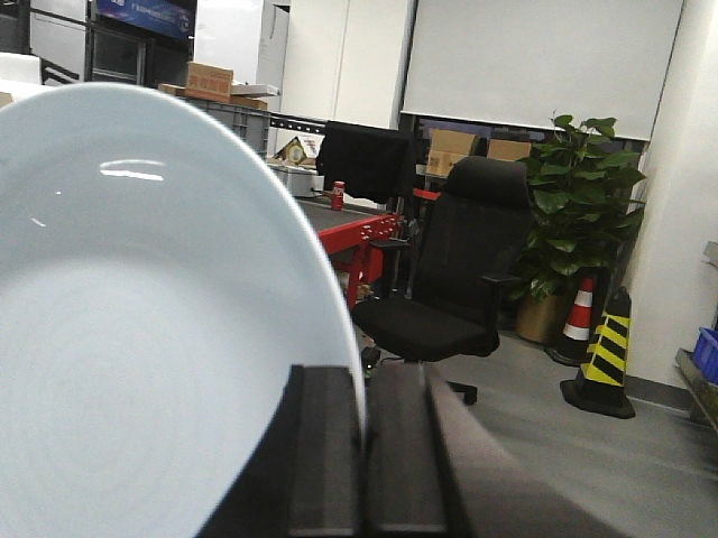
1. Estimate the camera's range to the white plate located at (x=147, y=337).
It's about 6.5in away.
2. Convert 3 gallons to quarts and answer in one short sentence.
Three gallons is 12 quarts.
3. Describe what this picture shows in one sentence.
A large white, round dish-like object fills the left foreground of an indoor workspace with a black office chair, a red-framed table, cardboard boxes, a leafy potted plant and two traffic cones.
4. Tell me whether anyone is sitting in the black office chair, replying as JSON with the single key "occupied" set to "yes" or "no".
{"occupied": "no"}
